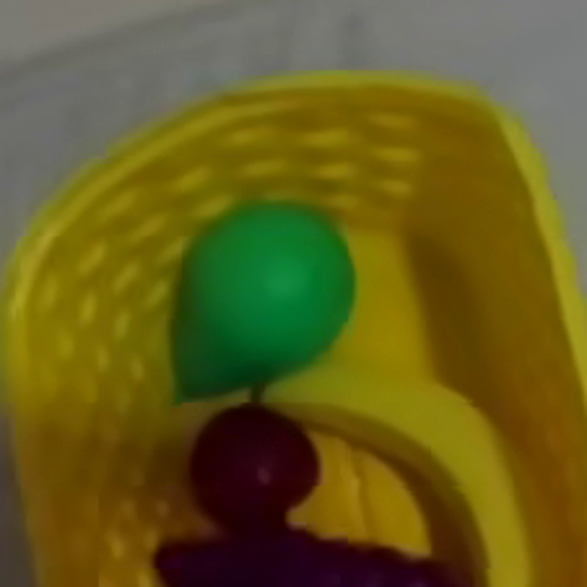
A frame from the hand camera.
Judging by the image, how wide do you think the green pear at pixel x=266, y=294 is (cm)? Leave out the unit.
7.0
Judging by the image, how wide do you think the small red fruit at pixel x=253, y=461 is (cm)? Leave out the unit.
4.6
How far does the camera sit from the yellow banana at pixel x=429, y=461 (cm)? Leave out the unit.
38.3
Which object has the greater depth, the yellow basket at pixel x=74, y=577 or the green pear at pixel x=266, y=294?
green pear
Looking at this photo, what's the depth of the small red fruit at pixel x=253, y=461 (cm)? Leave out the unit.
37.7
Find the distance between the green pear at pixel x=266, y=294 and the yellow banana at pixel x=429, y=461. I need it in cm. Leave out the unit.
8.8
